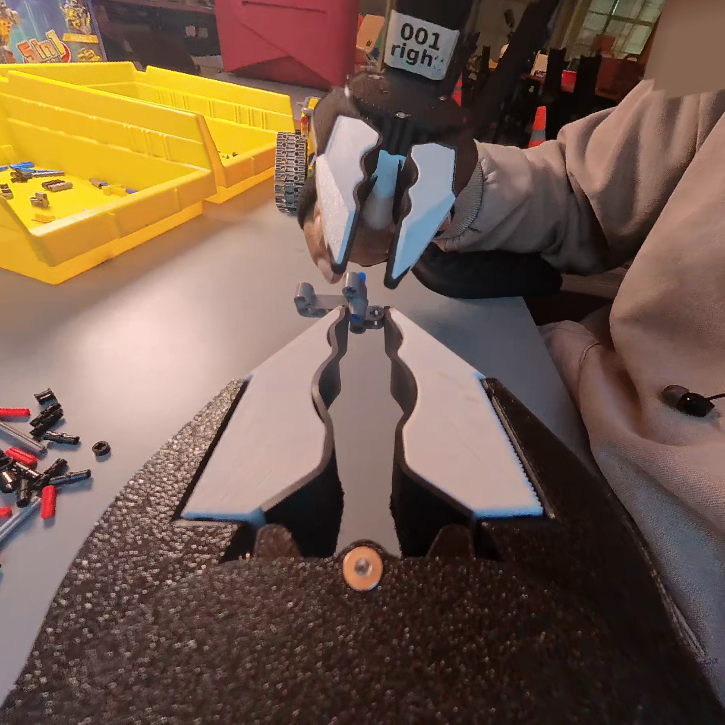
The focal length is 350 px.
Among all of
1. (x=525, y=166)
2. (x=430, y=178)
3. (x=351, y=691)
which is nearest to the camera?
(x=351, y=691)

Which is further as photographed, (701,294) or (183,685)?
(701,294)

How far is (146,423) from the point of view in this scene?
216mm

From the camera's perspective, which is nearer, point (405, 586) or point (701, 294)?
point (405, 586)

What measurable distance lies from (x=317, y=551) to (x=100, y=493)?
0.376 feet

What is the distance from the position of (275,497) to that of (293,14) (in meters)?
1.081

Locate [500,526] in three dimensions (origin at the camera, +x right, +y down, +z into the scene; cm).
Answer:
(2.5, 2.9, 6.3)

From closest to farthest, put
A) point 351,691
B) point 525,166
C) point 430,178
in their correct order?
1. point 351,691
2. point 430,178
3. point 525,166

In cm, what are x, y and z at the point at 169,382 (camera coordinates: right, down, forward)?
(-13.0, 1.2, 24.0)

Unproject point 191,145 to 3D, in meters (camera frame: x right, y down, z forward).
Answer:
(-0.188, -0.240, 0.378)

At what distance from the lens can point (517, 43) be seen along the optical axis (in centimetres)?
104.6

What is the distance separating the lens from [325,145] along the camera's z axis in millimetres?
168

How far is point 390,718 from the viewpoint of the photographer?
0.134 feet

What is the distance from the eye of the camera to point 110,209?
0.295m

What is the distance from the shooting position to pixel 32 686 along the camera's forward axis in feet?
0.153

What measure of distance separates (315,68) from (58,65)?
1.855ft

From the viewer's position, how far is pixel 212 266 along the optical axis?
34.4 cm

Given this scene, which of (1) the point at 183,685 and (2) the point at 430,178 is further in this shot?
(2) the point at 430,178

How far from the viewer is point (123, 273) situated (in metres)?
0.320

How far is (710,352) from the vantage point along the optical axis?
7.17 inches

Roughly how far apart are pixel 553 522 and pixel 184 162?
18.99 inches

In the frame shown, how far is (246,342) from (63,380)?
115mm

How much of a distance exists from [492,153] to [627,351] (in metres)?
0.215
